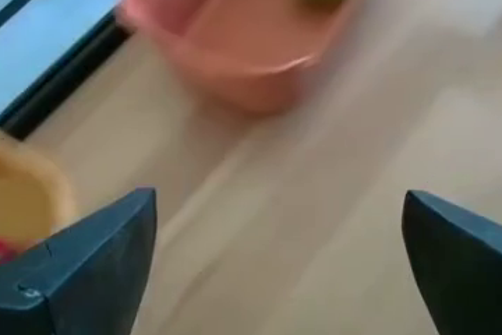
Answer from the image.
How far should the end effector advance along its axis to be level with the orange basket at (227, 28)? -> 11.4 inches.
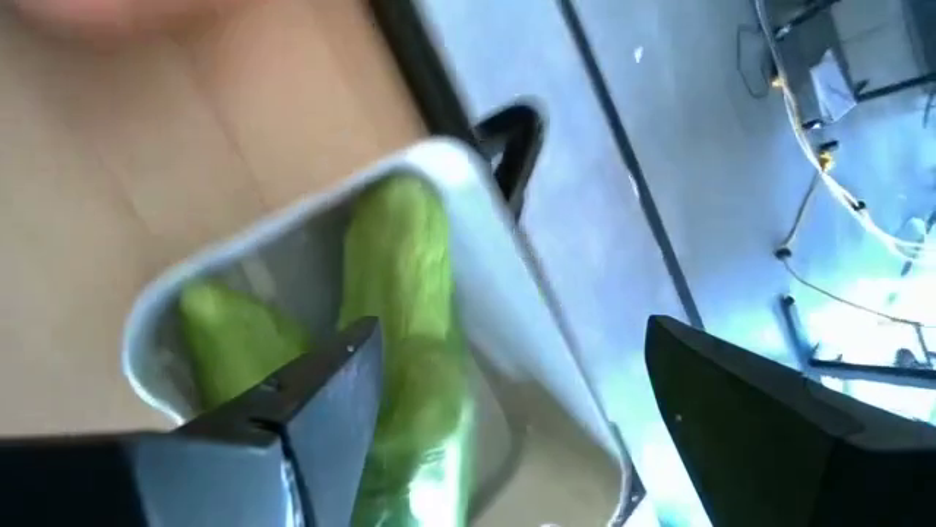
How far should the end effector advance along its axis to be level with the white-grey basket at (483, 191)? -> 3.8 inches.
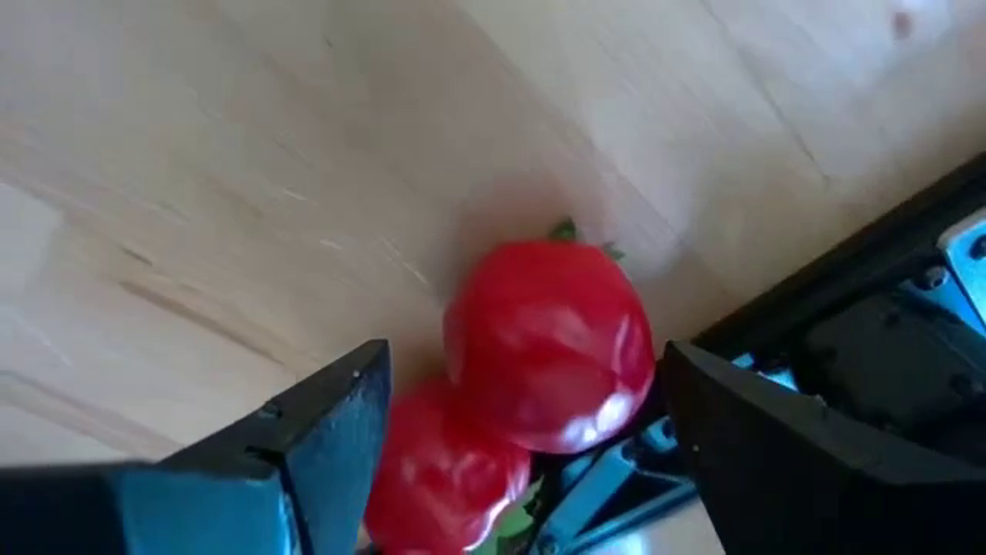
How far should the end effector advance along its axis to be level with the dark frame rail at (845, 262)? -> 2.5 inches.
